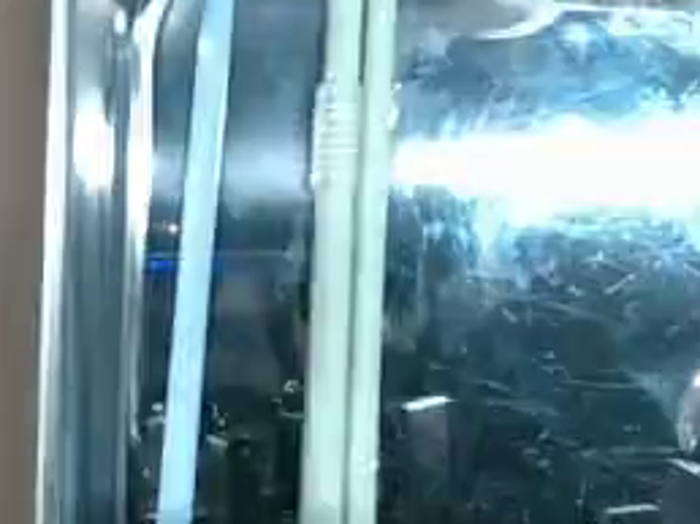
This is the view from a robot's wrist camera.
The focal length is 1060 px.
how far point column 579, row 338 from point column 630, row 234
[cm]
2.1 cm
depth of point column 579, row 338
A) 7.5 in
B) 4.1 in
A
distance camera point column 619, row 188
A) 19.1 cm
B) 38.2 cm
A
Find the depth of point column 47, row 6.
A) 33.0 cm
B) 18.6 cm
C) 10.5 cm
B
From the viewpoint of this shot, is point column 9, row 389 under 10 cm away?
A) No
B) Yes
A
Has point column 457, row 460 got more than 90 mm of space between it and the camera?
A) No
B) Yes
B
